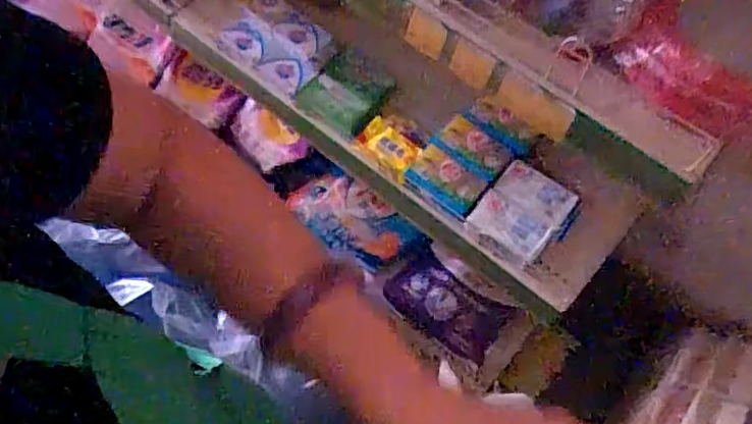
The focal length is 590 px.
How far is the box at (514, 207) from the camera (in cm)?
89.0
